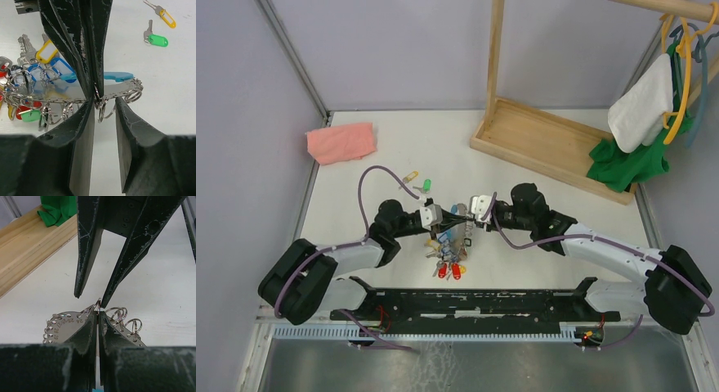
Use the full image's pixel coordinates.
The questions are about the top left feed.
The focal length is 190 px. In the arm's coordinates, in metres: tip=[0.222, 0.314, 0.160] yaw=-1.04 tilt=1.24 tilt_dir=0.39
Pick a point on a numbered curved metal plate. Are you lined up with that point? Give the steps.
Numbered curved metal plate: at (120, 89)
Spot straight below the gripper: (68, 120)
Gap right in the image ≈ 0.022 m
Gap up in the image ≈ 0.016 m
Image right, in the arm's axes = (cos(yaw), sin(yaw)) = (cos(-1.04), sin(-1.04)) = (0.506, -0.862)
Image up, in the arm's axes = (-sin(yaw), cos(yaw)) = (0.862, 0.506)
Move = gap right · image right + gap up · image up = 0.022 · (0.506, -0.862) + 0.016 · (0.862, 0.506) = (0.025, -0.011) m
Goal = tip + move = (0.222, 0.314) + (0.025, -0.011) = (0.247, 0.303) m
Distance to move = √(0.025² + (-0.011)²) = 0.027 m
Lined up (within 0.02 m)? 0.027 ≥ 0.02, so no
